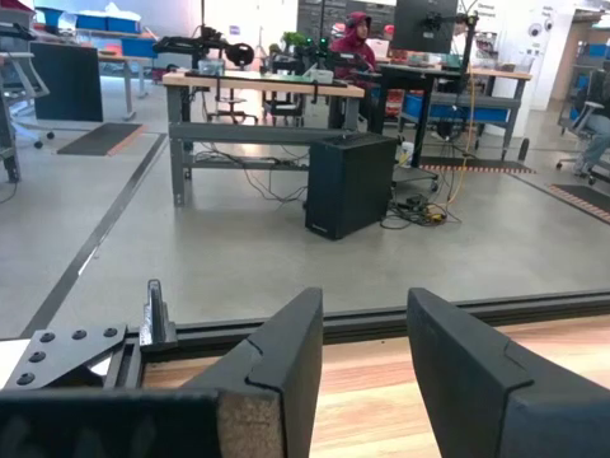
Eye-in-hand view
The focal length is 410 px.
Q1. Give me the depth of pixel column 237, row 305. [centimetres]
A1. Approximately 187.5cm

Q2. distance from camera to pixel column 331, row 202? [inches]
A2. Approximately 95.5in

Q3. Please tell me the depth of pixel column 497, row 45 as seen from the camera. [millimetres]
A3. Approximately 4919mm

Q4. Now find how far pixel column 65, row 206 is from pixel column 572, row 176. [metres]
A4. Approximately 4.641m

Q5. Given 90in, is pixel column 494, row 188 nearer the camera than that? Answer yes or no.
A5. No

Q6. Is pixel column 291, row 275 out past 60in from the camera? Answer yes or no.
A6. Yes

